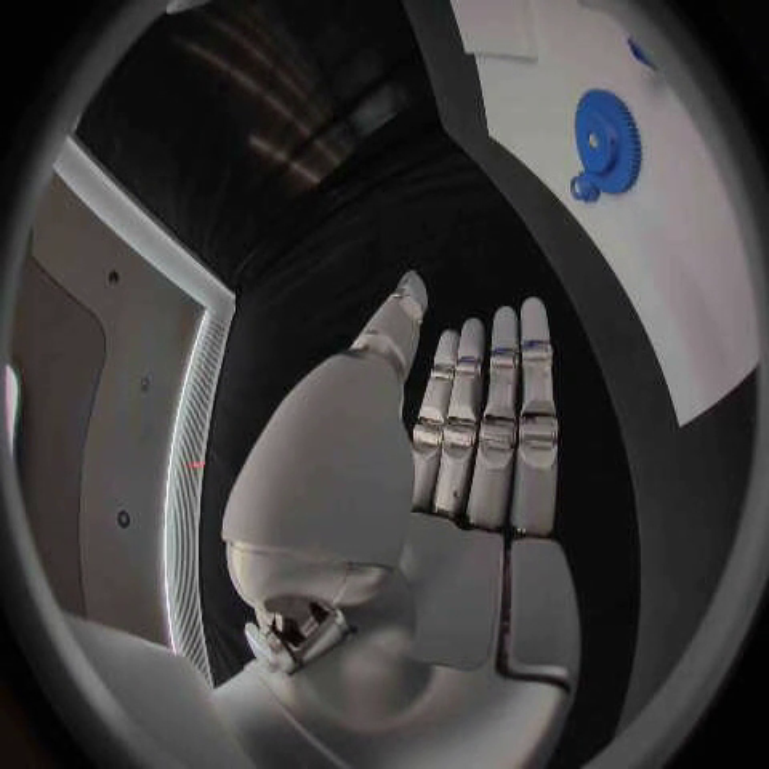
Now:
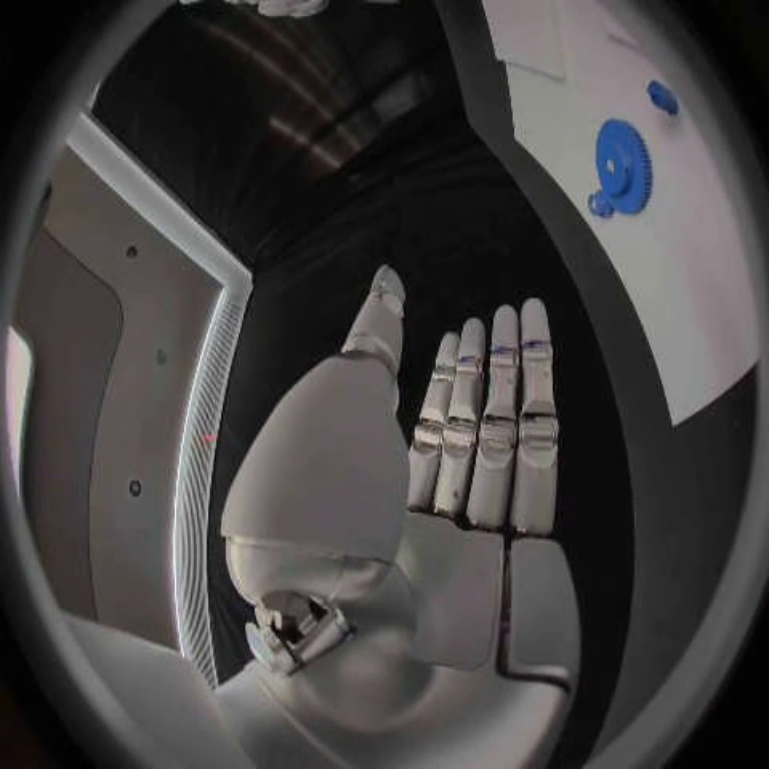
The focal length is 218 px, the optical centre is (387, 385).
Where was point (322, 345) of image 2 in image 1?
[306, 363]
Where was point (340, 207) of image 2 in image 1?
[320, 223]
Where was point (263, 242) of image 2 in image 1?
[245, 263]
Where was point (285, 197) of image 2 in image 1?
[266, 216]
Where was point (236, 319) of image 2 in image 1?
[220, 341]
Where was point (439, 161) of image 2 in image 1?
[418, 170]
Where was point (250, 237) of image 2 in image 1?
[232, 258]
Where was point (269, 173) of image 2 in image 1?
[249, 192]
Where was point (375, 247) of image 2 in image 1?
[356, 261]
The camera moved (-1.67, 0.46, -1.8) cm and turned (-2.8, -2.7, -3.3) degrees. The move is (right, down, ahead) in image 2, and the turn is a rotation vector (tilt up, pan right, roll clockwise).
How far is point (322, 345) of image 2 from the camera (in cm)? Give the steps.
Match in image 1: (306, 363)
Lens distortion: small
Corrected for the turn = (306, 363) rotated by (2.8, 2.7, 3.3) degrees = (319, 348)
Shift in x = 319 - 322 = -3 px, too small to triangulate
Depth ≈ 93.1 cm
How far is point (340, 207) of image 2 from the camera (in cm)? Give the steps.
Match in image 1: (320, 223)
Lens distortion: too large to triangulate
Depth ≈ 116.5 cm
